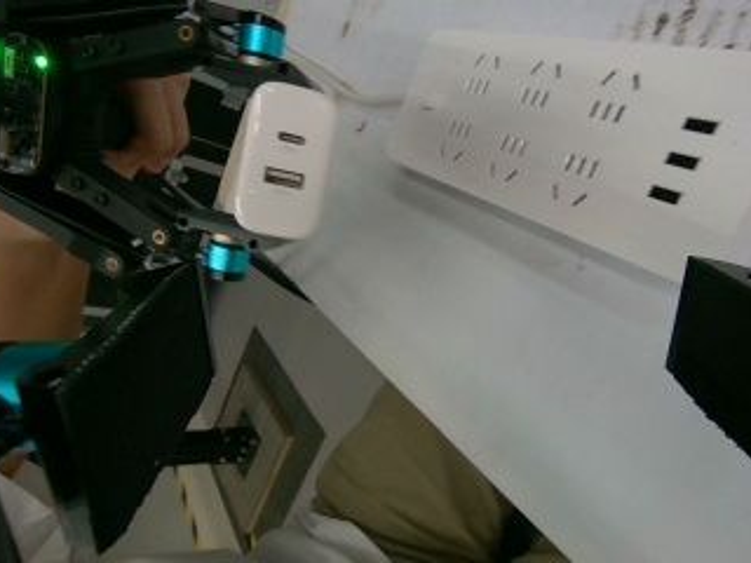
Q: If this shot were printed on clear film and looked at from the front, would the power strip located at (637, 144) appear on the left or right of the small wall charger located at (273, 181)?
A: Right.
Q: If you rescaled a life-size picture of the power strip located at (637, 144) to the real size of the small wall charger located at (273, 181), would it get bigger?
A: No.
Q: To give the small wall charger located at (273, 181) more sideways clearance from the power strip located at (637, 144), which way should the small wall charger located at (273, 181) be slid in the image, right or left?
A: Left.
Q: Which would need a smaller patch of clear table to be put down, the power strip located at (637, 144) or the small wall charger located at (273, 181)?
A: The small wall charger.
